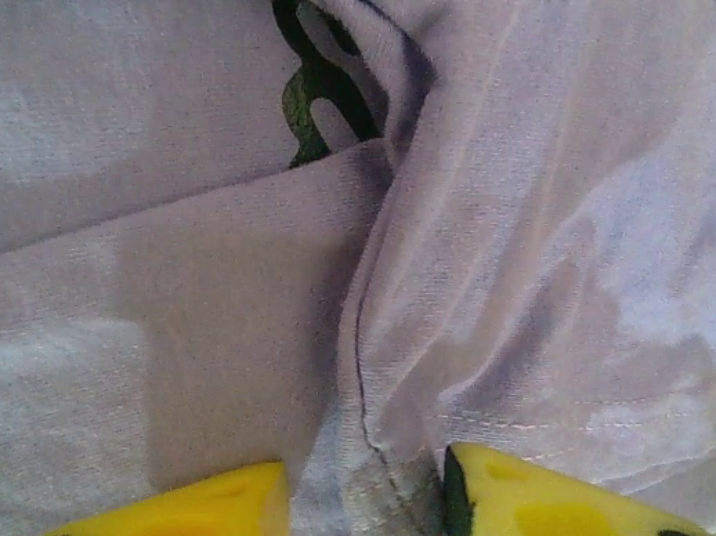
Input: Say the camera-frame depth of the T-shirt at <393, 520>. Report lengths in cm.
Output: ~9.6 centimeters.
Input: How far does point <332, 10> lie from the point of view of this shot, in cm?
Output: ~7.4 centimeters.
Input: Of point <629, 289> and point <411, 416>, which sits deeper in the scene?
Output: Point <629, 289>.
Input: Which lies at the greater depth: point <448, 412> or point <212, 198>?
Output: Point <448, 412>.
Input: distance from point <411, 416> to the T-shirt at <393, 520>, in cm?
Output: ~1.9 centimeters.
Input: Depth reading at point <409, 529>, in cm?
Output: ~9.8 centimeters.
